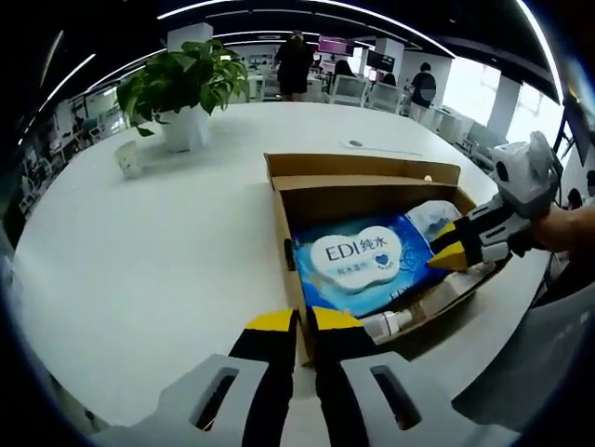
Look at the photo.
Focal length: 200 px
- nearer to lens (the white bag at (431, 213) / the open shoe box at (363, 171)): the white bag
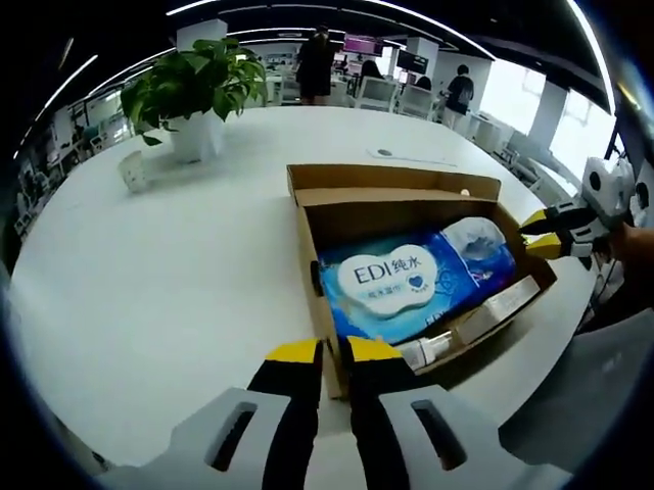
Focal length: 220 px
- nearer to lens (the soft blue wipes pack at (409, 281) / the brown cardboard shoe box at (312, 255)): the brown cardboard shoe box
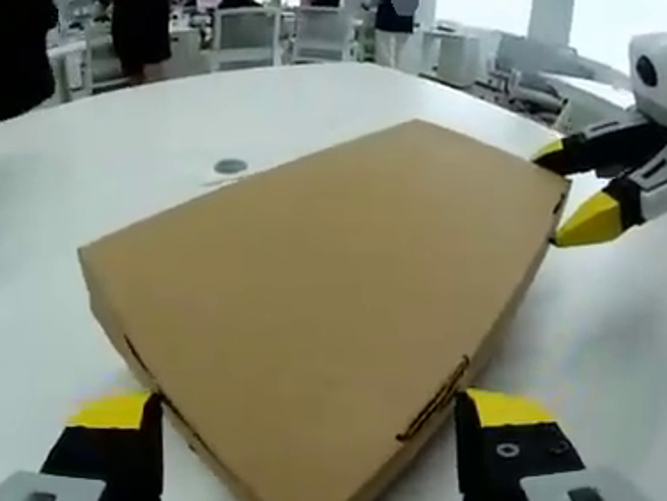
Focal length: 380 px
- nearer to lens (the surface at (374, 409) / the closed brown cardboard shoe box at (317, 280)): the surface at (374, 409)
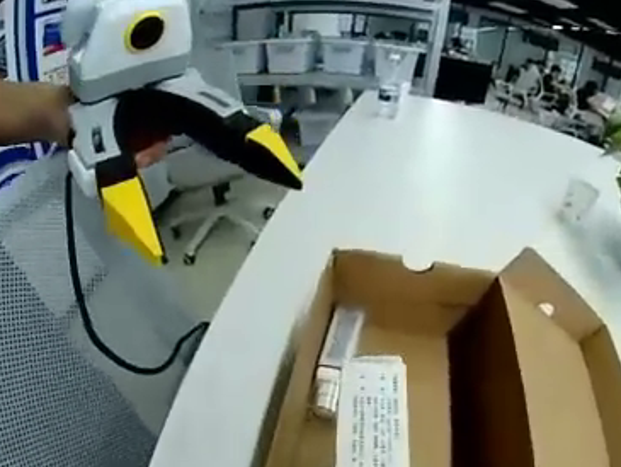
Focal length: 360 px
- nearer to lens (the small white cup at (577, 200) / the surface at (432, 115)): the small white cup at (577, 200)
